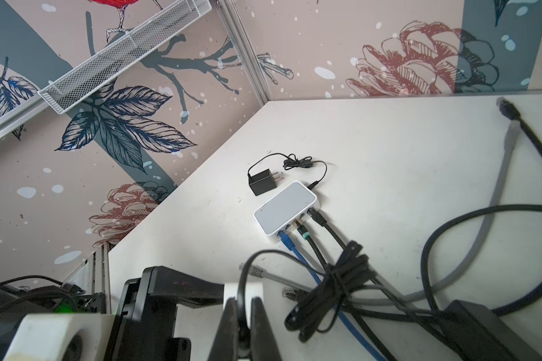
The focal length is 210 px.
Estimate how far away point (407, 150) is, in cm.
34.7
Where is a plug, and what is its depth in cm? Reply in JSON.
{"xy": [263, 183], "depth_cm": 44.0}
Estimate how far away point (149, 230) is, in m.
0.591
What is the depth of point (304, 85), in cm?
67.2
